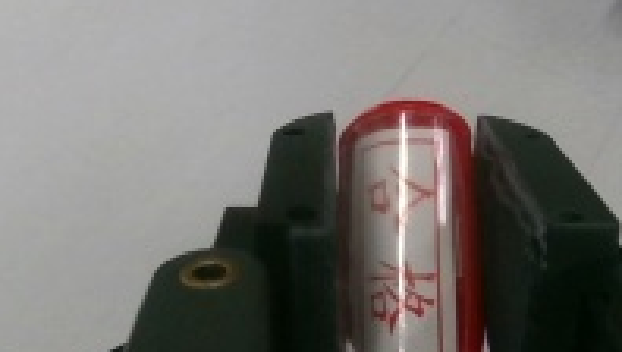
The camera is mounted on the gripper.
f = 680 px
* **depth order the point at x=146, y=99 vs the short red stamp at x=406, y=256 - farther:** the point at x=146, y=99
* **nearest to cam (the point at x=409, y=55|the point at x=482, y=218):** the point at x=482, y=218
* **the point at x=397, y=42 observed depth:** 13.0 in
* **camera range to the point at x=265, y=139:** 11.4 in
* **the point at x=397, y=42 distance from the short red stamp at x=406, y=256:** 9.5 in
* **the point at x=409, y=55–the point at x=265, y=139 distance:** 3.4 in
* **the point at x=435, y=341 depth estimate:** 3.8 in
